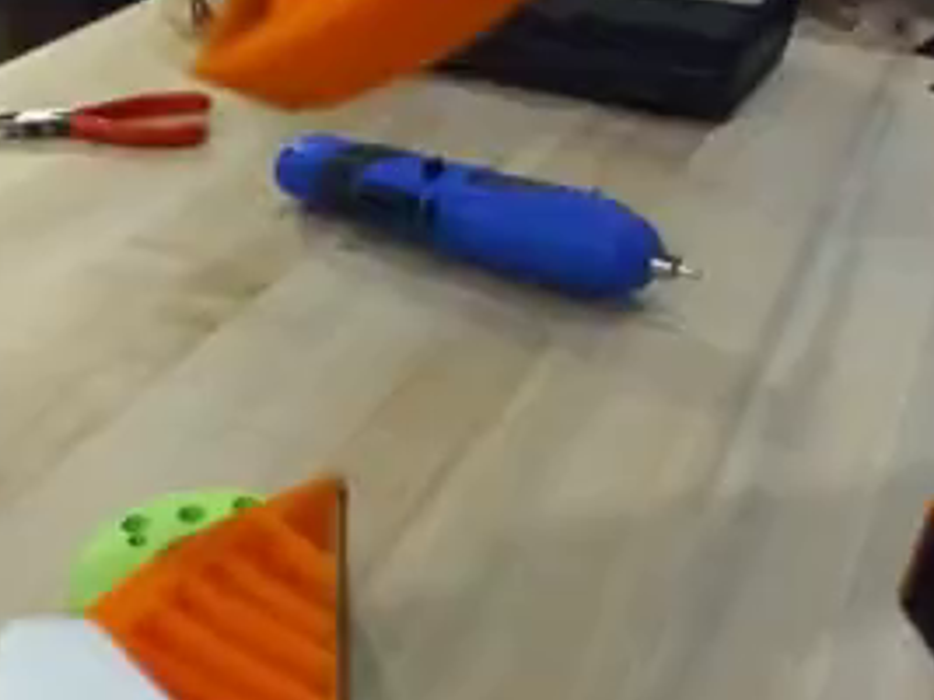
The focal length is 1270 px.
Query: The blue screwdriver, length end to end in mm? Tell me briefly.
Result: close to 217mm
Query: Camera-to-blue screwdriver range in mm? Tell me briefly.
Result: 581mm from the camera.
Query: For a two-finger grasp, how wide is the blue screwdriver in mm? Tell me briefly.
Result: Close to 44mm.
